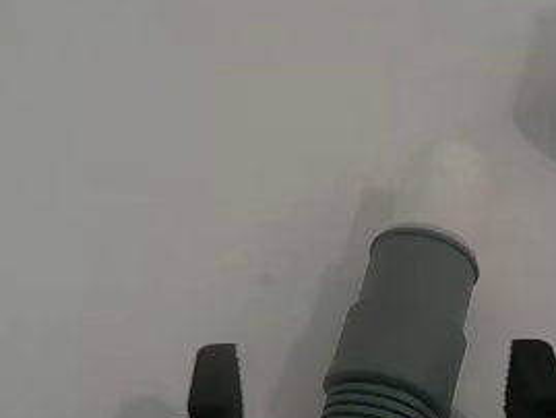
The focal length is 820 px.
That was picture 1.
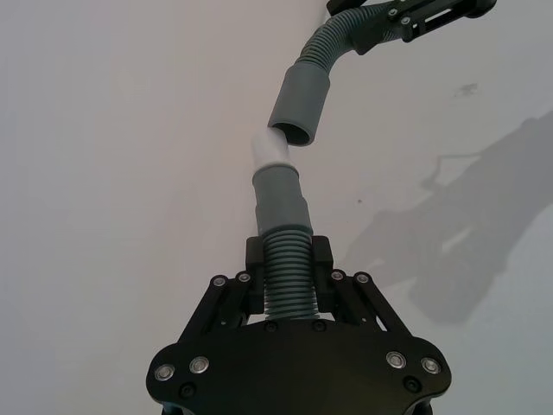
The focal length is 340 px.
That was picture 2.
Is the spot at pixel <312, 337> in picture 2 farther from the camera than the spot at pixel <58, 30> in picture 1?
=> No
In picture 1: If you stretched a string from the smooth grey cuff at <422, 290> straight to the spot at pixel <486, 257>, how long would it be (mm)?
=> 37 millimetres
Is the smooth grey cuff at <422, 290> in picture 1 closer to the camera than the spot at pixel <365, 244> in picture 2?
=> Yes
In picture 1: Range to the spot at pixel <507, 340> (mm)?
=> 178 millimetres
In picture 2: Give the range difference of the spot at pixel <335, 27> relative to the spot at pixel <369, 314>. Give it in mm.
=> 71 millimetres
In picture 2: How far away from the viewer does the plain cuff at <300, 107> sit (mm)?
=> 171 millimetres
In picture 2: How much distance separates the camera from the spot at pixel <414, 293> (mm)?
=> 302 millimetres
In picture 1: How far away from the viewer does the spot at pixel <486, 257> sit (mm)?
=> 191 millimetres
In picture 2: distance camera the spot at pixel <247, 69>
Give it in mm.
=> 478 millimetres
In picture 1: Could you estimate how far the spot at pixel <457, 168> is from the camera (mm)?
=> 196 millimetres
